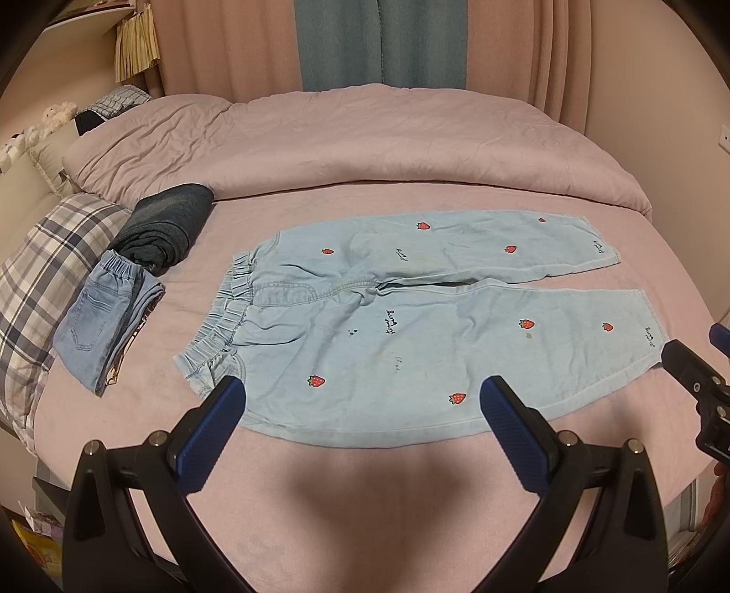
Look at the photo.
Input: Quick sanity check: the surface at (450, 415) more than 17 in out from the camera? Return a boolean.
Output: False
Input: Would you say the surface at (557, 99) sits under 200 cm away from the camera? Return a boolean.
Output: True
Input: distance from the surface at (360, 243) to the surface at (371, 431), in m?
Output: 0.262
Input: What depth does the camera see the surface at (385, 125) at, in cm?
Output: 63.6
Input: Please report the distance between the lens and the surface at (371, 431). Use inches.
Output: 9.6
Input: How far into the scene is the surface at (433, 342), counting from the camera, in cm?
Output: 30.3
